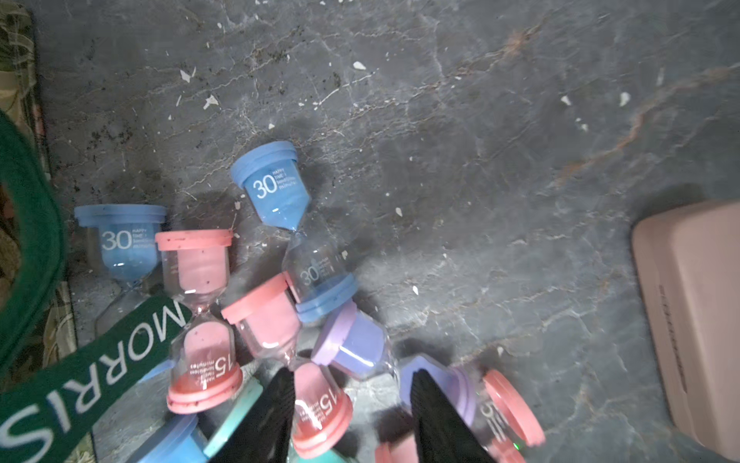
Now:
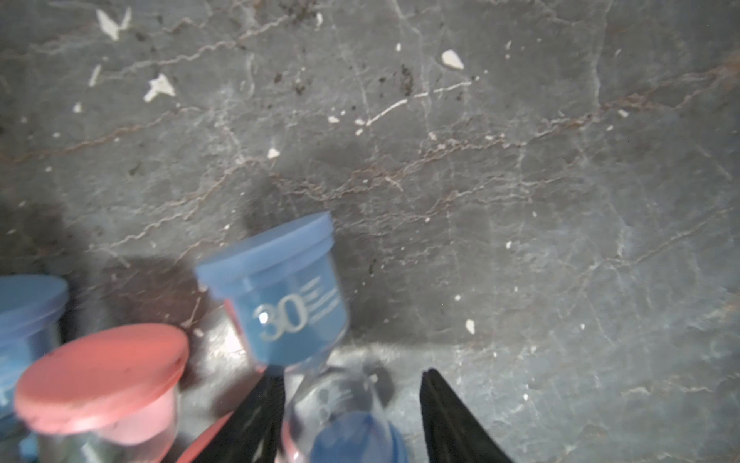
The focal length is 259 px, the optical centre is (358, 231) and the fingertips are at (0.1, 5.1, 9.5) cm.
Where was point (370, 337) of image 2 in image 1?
[338, 225]
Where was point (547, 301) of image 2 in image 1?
[443, 189]
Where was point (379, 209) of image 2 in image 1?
[332, 148]
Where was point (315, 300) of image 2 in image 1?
[281, 178]
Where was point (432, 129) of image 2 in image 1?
[354, 101]
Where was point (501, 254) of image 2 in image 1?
[408, 164]
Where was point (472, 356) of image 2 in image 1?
[404, 231]
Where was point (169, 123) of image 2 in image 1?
[216, 118]
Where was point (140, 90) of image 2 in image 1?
[201, 104]
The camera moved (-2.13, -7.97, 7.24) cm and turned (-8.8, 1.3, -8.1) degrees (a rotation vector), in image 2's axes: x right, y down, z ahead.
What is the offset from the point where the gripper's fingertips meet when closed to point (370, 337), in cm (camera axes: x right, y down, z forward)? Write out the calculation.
Match in image 1: (338, 225)
Lens distortion: small
With the camera's turn undone = (338, 225) rotated by (8.8, -1.3, 8.1) degrees = (336, 182)
Disparity in y = 182 - 337 = -155 px
Pixels from centre = 182 - 231 = -49 px
Depth = (focal length * move down - pixels from centre * move ahead) / disparity = (259 * (-7.97) - (-49) * 7.24) / (-155) = (-2064.23 - (-354.76)) / (-155) = -1709.47 / (-155) = 11.0 cm
Right of the camera ~ 0.5 cm
Down from the camera ~ 4.2 cm
From the fingertips = (right, down, depth) - fingertips = (0.5, 4.2, 11.0) - (0.1, 5.1, 9.5) = (0.4, -0.9, 1.5) cm
Would closing now pinch that exact spot? no
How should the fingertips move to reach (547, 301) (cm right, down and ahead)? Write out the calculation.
Match in image 1: (443, 189)
Lens distortion: small
With the camera's turn undone = (443, 189) rotated by (8.8, -1.3, 8.1) degrees = (447, 160)
Disparity in y = 160 - 301 = -141 px
Pixels from centre = 160 - 231 = -71 px
Depth = (focal length * move down - pixels from centre * move ahead) / disparity = (259 * (-7.97) - (-71) * 7.24) / (-141) = (-2064.23 - (-514.04)) / (-141) = -1550.19 / (-141) = 11.0 cm
Right of the camera ~ 8.1 cm
Down from the camera ~ 2.8 cm
From the fingertips = (right, down, depth) - fingertips = (8.1, 2.8, 11.0) - (0.1, 5.1, 9.5) = (8.0, -2.3, 1.5) cm
Would closing now pinch that exact spot? no
